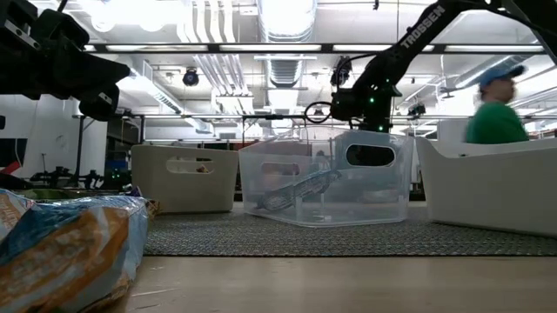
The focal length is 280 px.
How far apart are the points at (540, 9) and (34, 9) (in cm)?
74.7
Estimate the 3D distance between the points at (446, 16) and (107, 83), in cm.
58.0
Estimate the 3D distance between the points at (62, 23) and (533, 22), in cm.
67.9
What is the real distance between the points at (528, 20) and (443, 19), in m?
0.13
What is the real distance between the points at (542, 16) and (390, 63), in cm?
22.8
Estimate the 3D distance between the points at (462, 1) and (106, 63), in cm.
59.2
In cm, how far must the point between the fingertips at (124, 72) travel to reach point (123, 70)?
0.4
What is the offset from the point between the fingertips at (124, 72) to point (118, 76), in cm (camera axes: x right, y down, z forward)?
-0.5, 0.6, -0.3
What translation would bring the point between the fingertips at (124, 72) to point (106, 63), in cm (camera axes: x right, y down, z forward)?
-1.9, -0.9, -0.5
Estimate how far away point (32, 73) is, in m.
0.34
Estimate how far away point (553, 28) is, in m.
0.42
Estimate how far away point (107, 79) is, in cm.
35.9
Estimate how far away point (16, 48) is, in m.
0.32
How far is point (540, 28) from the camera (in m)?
0.43
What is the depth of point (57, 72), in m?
0.34
